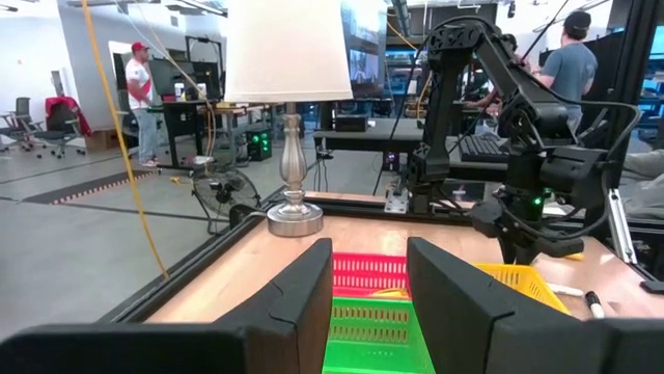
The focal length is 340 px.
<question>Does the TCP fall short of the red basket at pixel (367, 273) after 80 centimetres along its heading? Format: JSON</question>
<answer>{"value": false}</answer>
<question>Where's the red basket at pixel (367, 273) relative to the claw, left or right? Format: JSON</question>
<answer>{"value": "right"}</answer>
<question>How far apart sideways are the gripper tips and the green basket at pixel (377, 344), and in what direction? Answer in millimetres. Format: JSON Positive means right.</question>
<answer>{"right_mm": 41}</answer>
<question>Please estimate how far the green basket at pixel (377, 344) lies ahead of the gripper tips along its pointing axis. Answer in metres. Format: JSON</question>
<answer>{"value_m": 0.225}</answer>
